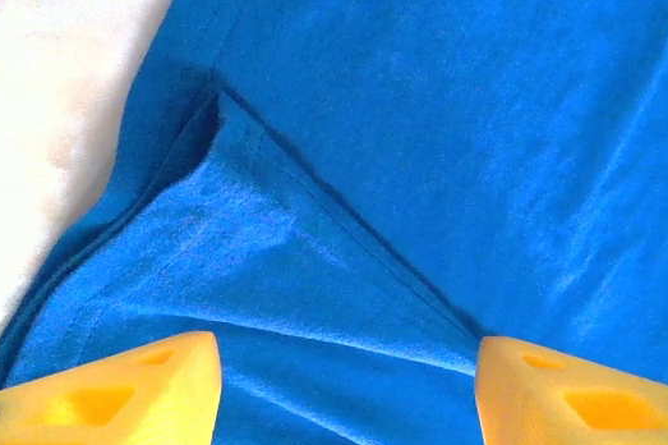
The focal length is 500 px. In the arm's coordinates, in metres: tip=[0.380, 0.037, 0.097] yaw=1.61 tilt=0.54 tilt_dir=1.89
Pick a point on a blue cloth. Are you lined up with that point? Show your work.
Blue cloth: at (442, 111)
Where the gripper would land: (231, 226)
Error right in the image ≈ 0.084 m
Error up in the image ≈ 0.028 m
Image right, in the arm's axes = (cos(yaw), sin(yaw)) = (cos(1.61), sin(1.61)) = (-0.039, 0.999)
Image up, in the arm's axes = (-sin(yaw), cos(yaw)) = (-0.999, -0.039)
Move = error right · image right + error up · image up = 0.084 · (-0.039, 0.999) + 0.028 · (-0.999, -0.039) = (-0.031, 0.083) m
Goal = tip + move = (0.380, 0.037) + (-0.031, 0.083) = (0.349, 0.120) m
Length of the move = √((-0.031)² + 0.083²) = 0.089 m
Lined up (within 0.02 m)? 0.089 ≥ 0.02, so no
